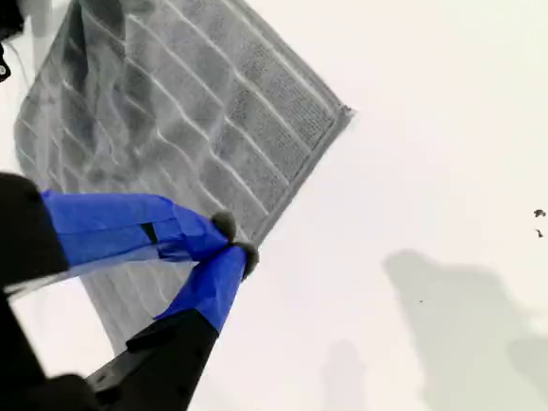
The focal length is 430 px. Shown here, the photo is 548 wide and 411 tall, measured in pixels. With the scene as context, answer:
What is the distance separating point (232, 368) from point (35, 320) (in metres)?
0.308

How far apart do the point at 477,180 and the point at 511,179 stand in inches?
0.53

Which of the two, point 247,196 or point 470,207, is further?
point 247,196

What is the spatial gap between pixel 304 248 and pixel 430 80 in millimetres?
113

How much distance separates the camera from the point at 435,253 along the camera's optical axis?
0.207 m

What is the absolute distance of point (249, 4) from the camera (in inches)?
10.06

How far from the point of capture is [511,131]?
0.181 metres

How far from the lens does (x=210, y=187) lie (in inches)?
11.28

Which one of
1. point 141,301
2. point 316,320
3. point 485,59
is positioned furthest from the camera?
point 141,301

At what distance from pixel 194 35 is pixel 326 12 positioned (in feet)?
0.313

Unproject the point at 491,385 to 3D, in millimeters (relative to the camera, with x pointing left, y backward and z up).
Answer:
(-99, -195, -82)

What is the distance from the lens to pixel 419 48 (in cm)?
19.9

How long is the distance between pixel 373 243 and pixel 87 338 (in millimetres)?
319

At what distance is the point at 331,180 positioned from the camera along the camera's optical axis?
9.29 inches

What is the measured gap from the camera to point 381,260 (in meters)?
0.224

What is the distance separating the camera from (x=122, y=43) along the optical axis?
0.313 meters

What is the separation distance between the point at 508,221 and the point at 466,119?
4.8 cm

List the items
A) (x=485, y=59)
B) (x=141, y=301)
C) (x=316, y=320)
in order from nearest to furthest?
1. (x=485, y=59)
2. (x=316, y=320)
3. (x=141, y=301)

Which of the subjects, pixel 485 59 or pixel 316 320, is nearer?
pixel 485 59

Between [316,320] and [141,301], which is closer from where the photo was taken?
[316,320]

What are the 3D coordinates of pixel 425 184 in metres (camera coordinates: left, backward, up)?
(-0.073, -0.206, 0.010)

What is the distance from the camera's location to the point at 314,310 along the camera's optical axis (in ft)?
0.827

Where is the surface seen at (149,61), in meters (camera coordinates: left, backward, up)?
(0.087, -0.301, 0.100)
